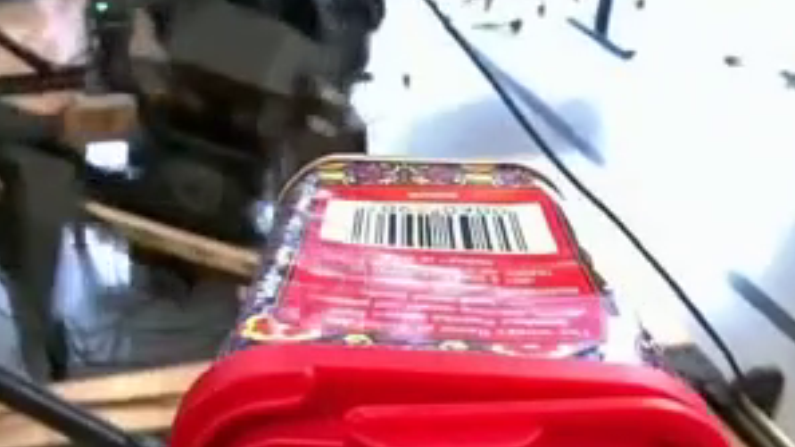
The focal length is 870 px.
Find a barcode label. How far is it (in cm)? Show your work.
Position in the image: (477, 228)
Endpoints: (322, 226), (547, 229)
Apparent size = √((547 - 322)² + (229 - 226)²) = 225 px
Real size ≈ 2.6 cm
Depth = focal length × real size / apparent size = 870 × 2.6 / 225 = 10.1 cm
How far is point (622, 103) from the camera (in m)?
3.852
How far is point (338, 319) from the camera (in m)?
0.080
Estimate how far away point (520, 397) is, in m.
0.071
